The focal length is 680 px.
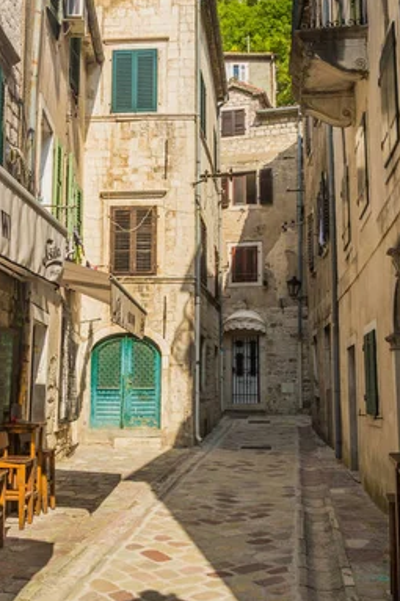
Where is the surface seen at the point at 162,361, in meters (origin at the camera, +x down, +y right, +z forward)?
(1.42, -0.88, 15.83)

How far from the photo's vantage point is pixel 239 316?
2617 cm

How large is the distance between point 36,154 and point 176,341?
23.3 ft

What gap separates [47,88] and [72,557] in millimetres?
7768

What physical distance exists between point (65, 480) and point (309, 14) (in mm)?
9453

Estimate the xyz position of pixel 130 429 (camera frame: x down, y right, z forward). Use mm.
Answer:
(2941, -1586, 15619)

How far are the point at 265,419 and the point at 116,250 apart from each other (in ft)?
31.9

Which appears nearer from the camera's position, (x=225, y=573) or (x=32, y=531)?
(x=225, y=573)

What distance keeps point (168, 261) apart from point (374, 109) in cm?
844

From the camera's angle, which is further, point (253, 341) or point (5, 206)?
point (253, 341)

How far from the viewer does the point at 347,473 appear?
37.2ft

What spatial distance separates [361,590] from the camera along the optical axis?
5.33 m

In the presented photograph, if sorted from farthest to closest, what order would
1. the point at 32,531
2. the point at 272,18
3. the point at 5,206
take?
the point at 272,18, the point at 32,531, the point at 5,206

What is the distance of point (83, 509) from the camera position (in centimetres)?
840

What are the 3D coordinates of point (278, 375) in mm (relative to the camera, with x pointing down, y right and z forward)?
(2855, 2978, 26038)

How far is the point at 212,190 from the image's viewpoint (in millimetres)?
21111

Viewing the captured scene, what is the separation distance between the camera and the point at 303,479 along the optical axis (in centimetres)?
1092

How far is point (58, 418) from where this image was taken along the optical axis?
42.5 ft

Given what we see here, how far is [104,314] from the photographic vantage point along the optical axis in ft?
52.4

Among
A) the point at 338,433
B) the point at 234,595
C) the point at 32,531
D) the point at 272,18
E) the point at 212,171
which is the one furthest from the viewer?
the point at 272,18

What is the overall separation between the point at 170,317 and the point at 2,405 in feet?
24.1

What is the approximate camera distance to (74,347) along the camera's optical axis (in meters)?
14.8

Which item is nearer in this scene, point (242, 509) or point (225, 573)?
point (225, 573)
